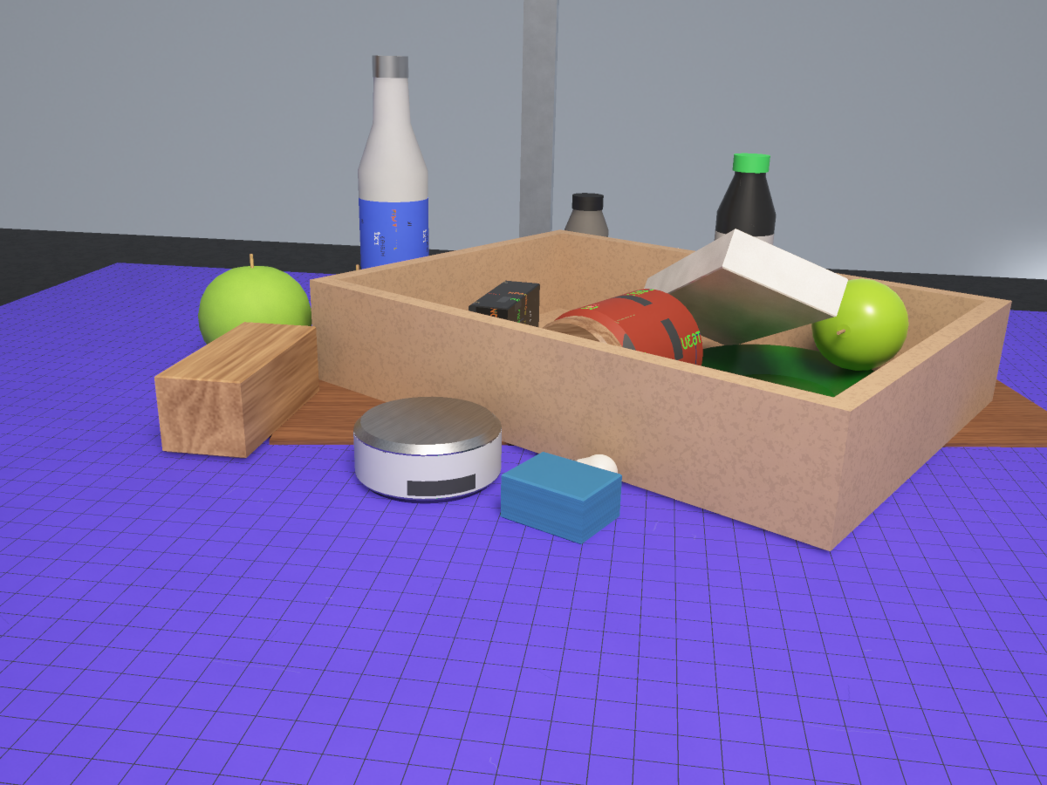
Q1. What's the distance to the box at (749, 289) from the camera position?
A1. approximately 613 mm

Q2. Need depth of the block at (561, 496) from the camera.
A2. approximately 483 mm

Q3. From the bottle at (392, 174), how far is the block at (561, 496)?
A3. approximately 411 mm

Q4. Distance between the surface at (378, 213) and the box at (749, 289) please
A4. approximately 341 mm

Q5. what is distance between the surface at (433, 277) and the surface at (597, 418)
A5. approximately 268 mm

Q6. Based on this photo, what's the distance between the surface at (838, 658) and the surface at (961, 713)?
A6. approximately 50 mm

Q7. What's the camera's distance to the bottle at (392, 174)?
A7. approximately 794 mm

